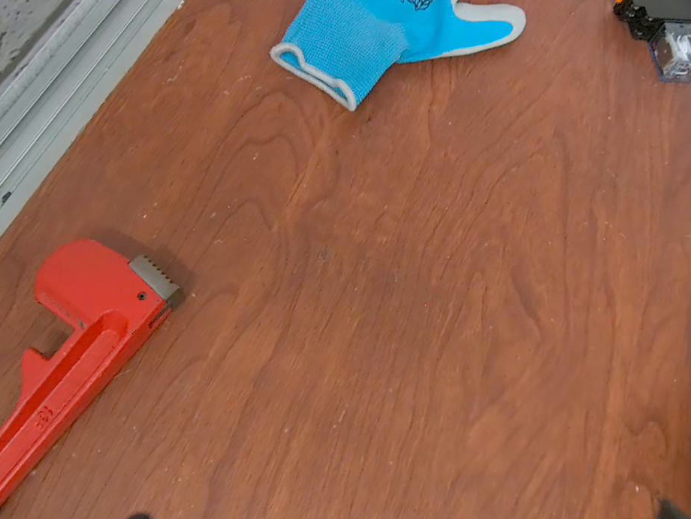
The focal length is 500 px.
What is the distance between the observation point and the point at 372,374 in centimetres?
27.6

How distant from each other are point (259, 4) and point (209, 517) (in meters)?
0.30

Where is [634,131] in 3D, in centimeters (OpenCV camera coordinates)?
(21.1, -8.7, 34.1)

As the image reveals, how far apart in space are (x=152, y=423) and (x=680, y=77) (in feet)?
1.36

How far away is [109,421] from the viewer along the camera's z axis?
26.2 centimetres

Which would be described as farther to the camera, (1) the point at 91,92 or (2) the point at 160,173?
(1) the point at 91,92

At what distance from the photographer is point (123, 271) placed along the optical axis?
0.876 ft

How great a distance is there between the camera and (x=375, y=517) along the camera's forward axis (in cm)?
25.4

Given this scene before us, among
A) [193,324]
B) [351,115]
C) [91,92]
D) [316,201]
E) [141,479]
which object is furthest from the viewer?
[91,92]

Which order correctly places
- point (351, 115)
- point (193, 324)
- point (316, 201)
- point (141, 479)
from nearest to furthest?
point (141, 479) < point (193, 324) < point (316, 201) < point (351, 115)

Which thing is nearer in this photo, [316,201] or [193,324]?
[193,324]

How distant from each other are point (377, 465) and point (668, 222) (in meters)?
0.24

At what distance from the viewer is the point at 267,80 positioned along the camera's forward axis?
0.33 metres

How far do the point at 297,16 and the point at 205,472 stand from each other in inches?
10.05

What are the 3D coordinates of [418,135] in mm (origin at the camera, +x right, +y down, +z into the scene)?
(49, -77, 327)

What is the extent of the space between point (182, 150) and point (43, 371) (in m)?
0.13

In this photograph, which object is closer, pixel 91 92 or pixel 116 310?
pixel 116 310

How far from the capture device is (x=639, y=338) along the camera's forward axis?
0.953 ft

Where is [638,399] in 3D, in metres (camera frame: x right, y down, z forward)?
(0.172, 0.076, 0.279)

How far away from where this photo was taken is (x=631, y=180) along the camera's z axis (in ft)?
1.07

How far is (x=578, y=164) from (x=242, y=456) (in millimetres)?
268

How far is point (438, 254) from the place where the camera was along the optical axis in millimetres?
301

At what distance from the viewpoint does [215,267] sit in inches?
11.44
